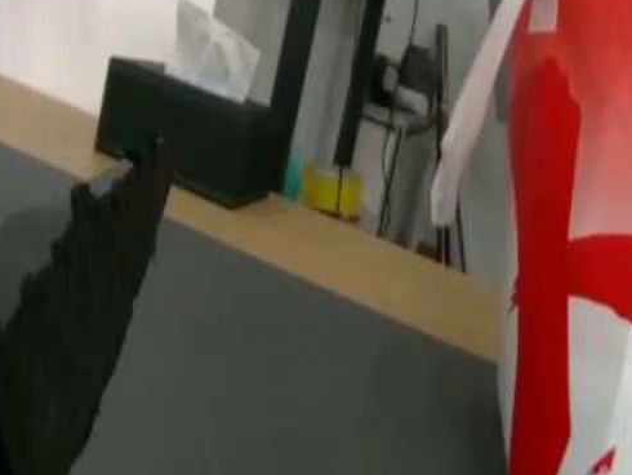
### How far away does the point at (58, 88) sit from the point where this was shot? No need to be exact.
around 103 centimetres

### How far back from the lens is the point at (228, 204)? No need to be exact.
around 78 centimetres

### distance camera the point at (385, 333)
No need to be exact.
around 60 centimetres

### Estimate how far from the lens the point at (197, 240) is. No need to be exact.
around 66 centimetres

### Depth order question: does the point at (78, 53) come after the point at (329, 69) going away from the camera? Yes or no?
no

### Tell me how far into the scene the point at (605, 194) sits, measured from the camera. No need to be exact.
around 26 centimetres

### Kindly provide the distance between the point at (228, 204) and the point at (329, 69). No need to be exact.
around 60 centimetres

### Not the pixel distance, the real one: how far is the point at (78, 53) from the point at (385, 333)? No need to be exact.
around 67 centimetres

